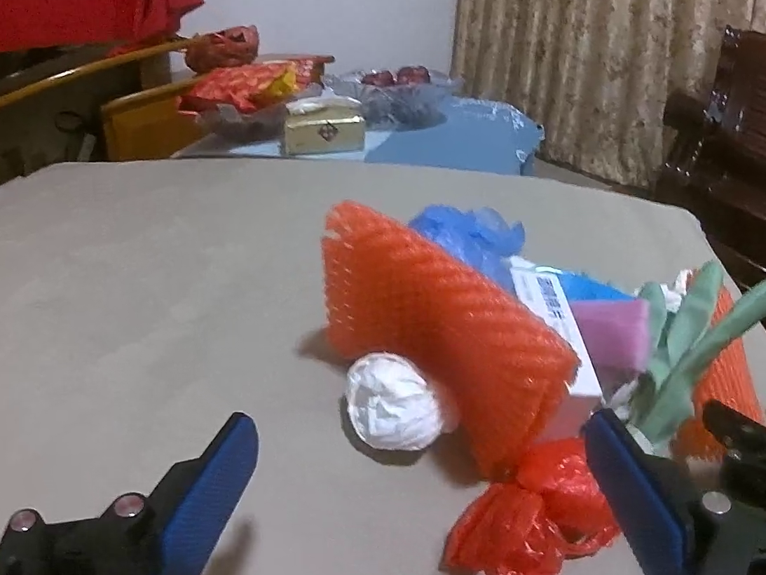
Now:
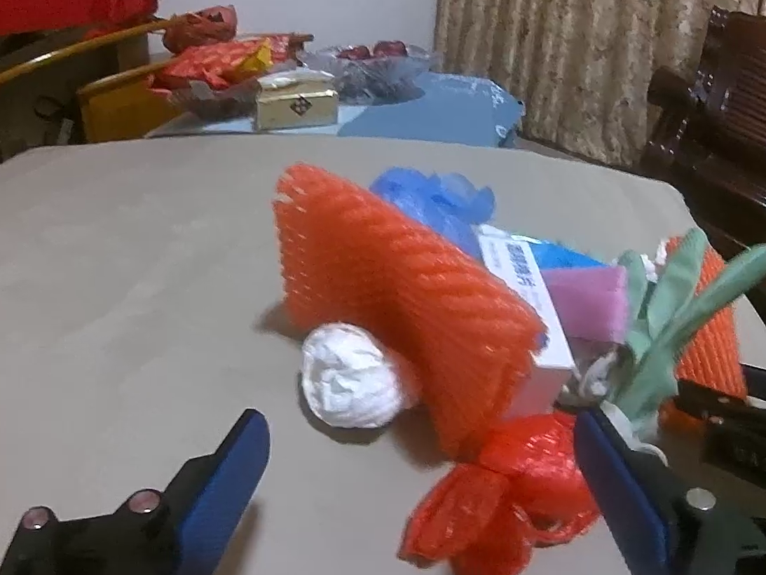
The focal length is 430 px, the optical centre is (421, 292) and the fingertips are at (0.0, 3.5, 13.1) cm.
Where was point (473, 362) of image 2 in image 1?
[512, 392]
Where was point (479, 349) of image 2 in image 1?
[520, 381]
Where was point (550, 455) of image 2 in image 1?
[580, 474]
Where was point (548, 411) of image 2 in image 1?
[577, 434]
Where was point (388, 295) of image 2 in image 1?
[431, 328]
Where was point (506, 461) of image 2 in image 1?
[540, 480]
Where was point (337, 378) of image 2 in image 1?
[383, 404]
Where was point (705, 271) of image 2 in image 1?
[720, 301]
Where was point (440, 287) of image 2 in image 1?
[484, 324]
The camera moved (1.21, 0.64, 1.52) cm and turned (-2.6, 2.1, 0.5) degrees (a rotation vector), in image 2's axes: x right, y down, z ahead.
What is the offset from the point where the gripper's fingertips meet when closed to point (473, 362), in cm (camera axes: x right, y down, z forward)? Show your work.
Match in image 1: (512, 392)
Lens distortion: too large to triangulate
Depth ≈ 14.7 cm
Right of the camera = (x − centre x) × depth / focal length = (473 − 421) × 14.7 / 430 = 1.8 cm
Down from the camera = (y − centre y) × depth / focal length = (362 − 292) × 14.7 / 430 = 2.4 cm
Offset = (right, down, depth) − fingertips = (1.8, 2.4, 14.7) − (0.0, 3.5, 13.1) = (1.8, -1.1, 1.6) cm
Would the fingertips close on that exact spot? no
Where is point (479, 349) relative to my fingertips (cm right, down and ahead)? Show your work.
Match in image 1: (520, 381)
Lens distortion: too large to triangulate
Depth ≈ 14.2 cm
Right of the camera = (x − centre x) × depth / focal length = (479 − 421) × 14.2 / 430 = 1.9 cm
Down from the camera = (y − centre y) × depth / focal length = (349 − 292) × 14.2 / 430 = 1.9 cm
Offset = (right, down, depth) − fingertips = (1.9, 1.9, 14.2) − (0.0, 3.5, 13.1) = (1.9, -1.6, 1.1) cm
Would the fingertips close on that exact spot? no
